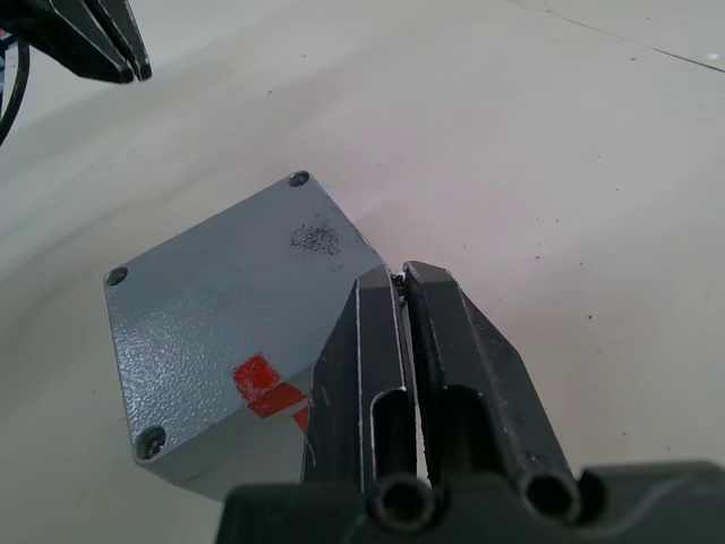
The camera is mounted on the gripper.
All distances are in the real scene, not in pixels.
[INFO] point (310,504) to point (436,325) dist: 3.4 centimeters
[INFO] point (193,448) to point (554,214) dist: 16.3 centimeters
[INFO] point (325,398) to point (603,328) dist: 12.2 centimeters
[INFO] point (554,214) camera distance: 19.0 centimeters
